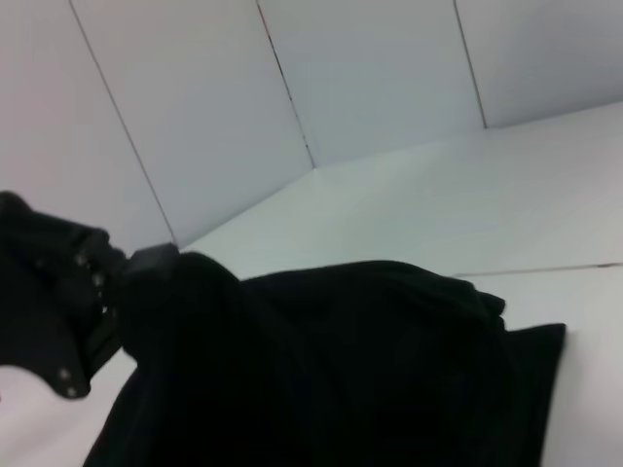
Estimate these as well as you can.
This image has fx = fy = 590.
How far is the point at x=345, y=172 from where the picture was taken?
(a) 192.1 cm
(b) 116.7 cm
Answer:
(b)
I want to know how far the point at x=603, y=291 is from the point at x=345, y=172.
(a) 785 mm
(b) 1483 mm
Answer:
(a)
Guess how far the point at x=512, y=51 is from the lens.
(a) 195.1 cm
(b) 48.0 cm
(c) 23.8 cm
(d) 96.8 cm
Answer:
(d)
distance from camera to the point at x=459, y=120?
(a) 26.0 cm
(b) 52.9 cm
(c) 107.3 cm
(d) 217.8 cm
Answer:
(c)
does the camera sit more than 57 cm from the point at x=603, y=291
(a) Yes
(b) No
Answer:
(b)
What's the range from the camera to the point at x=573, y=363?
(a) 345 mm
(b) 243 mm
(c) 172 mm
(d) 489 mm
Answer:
(a)
